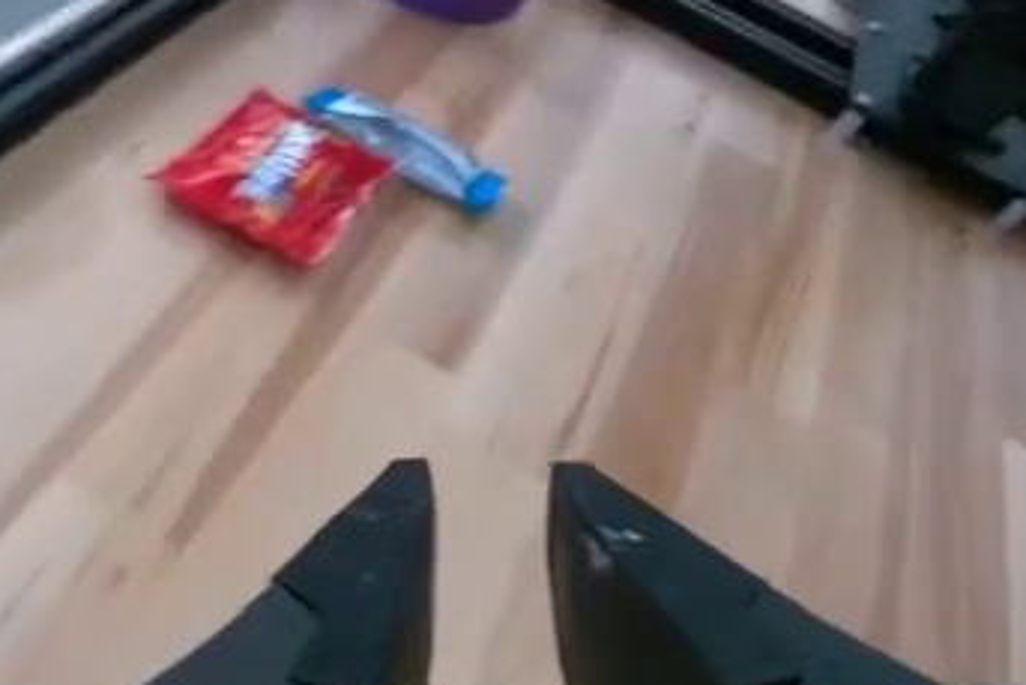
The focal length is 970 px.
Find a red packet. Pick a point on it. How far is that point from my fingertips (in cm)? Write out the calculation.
Where the fingertips would meet: at (500, 512), depth: about 11.0 cm
Red packet: at (273, 174), depth: about 37.8 cm
Forward = object depth - fingertip depth = 37.8 - 11.0 = 26.8 cm
Right of the fingertips: about -6.3 cm
Down from the fingertips: about -8.5 cm
Straight-line distance = sqrt(forward^2 + right^2 + down^2) = sqrt(26.8^2 + (-6.3)^2 + (-8.5)^2) = 28.8 cm
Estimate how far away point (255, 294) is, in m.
0.348
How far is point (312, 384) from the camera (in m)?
0.331
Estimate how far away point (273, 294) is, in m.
0.351
